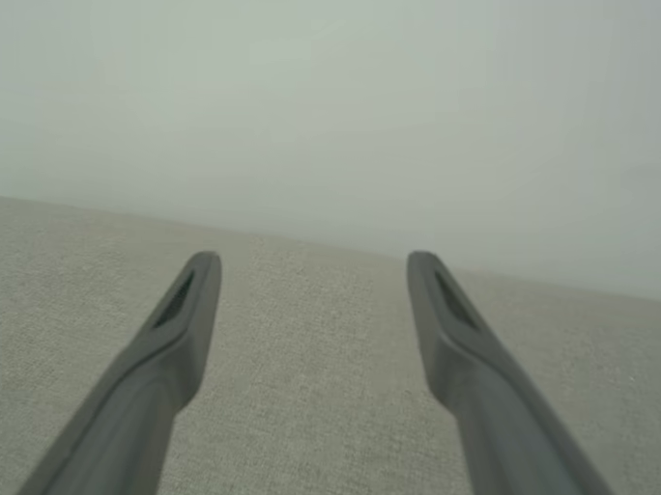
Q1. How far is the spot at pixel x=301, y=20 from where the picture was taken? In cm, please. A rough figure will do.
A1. 54 centimeters

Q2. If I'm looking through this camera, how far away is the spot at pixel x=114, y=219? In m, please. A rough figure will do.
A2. 0.54 meters

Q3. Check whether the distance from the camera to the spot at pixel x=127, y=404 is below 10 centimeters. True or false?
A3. True

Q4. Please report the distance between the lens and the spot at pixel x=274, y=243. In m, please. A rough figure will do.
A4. 0.49 meters

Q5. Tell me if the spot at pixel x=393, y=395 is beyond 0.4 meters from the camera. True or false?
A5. False

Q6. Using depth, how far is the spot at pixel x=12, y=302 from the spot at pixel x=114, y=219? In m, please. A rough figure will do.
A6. 0.18 meters

